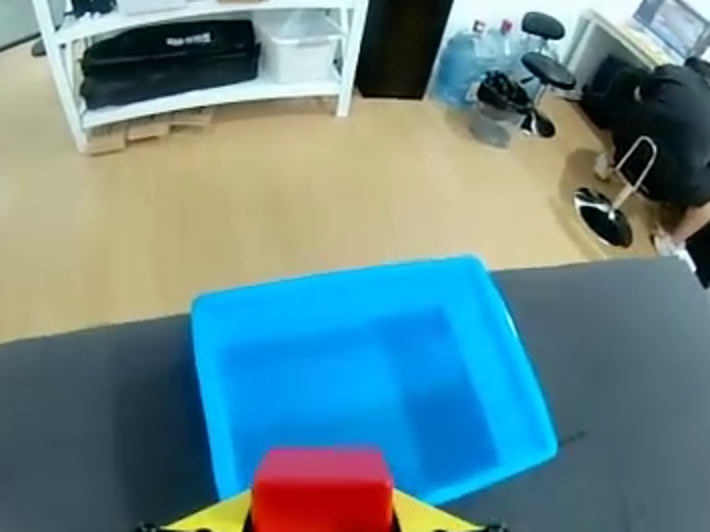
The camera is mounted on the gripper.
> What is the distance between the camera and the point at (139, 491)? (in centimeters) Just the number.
24.5
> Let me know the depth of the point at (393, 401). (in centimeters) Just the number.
32.1
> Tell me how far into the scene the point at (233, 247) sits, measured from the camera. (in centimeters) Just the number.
127.9
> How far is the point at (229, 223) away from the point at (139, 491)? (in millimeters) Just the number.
1156
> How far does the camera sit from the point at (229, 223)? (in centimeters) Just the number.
133.1
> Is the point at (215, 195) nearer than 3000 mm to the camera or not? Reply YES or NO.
YES.
